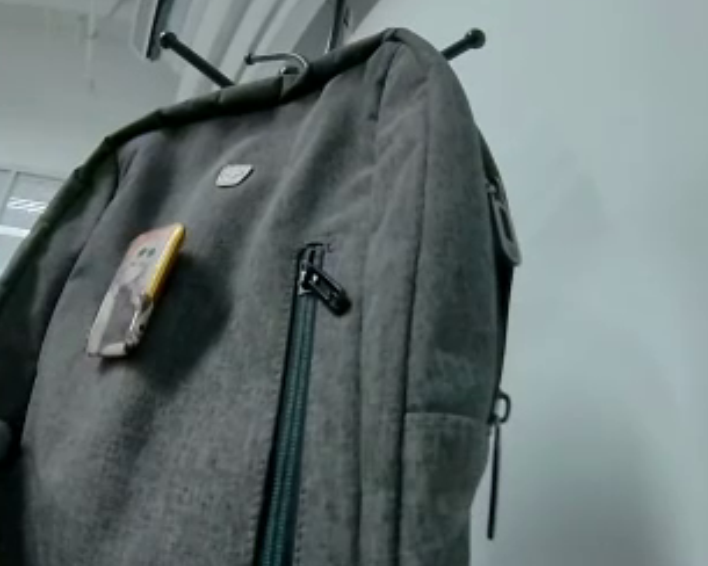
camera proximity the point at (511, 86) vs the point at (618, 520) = the point at (618, 520)
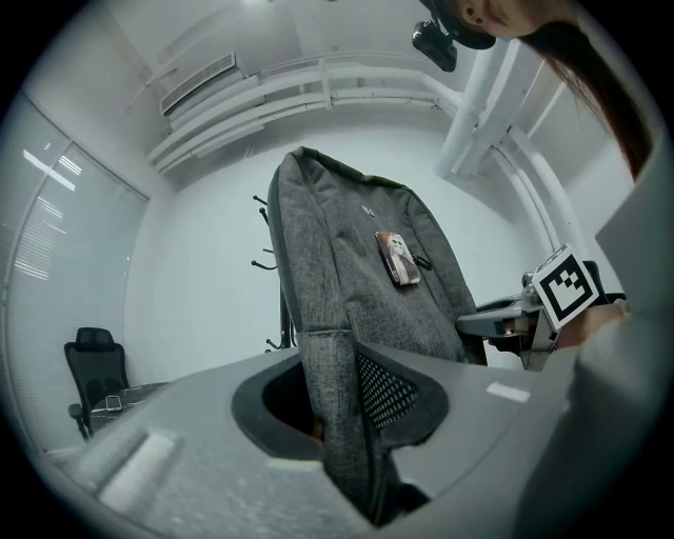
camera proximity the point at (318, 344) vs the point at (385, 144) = the point at (318, 344)
